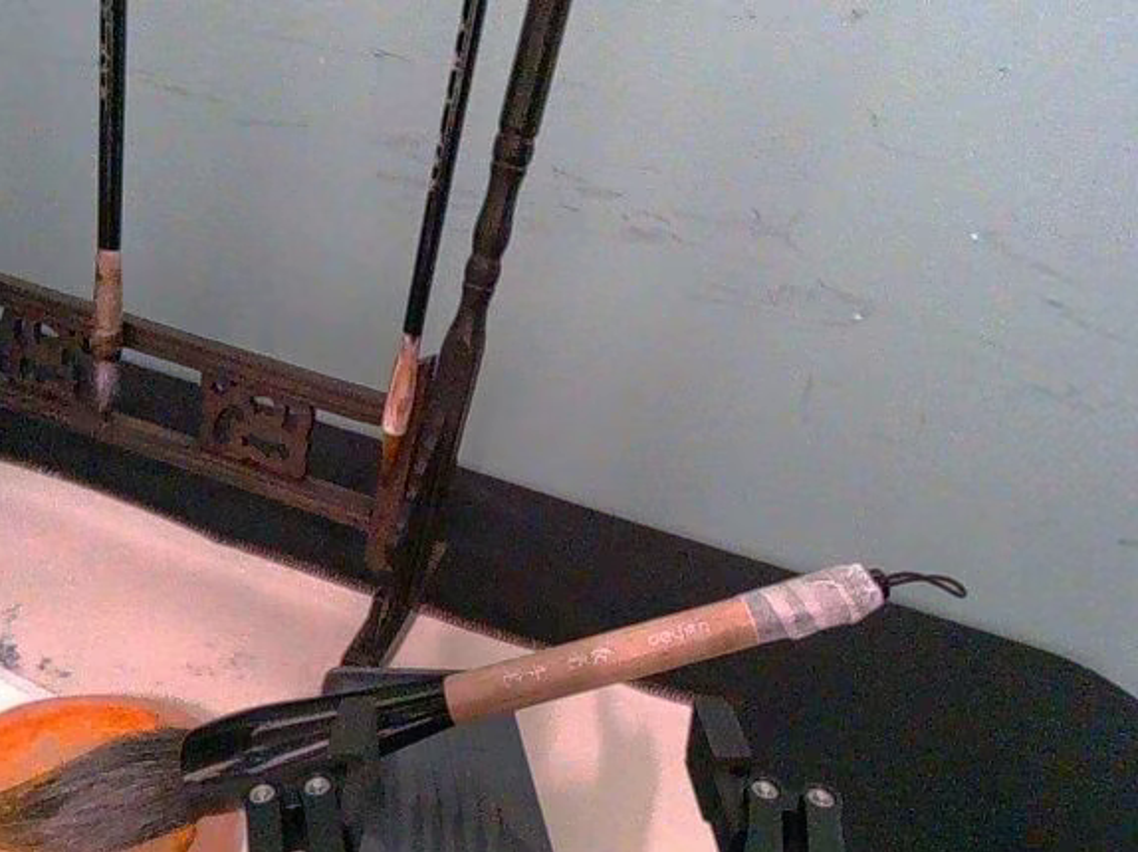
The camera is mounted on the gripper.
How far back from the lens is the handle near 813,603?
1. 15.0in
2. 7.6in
2. 7.6in

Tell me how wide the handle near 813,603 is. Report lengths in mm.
13mm.

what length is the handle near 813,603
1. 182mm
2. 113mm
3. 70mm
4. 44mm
2. 113mm

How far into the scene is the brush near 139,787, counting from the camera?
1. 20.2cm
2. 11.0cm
1. 20.2cm

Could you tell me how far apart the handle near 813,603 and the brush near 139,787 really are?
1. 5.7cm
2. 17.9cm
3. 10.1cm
2. 17.9cm

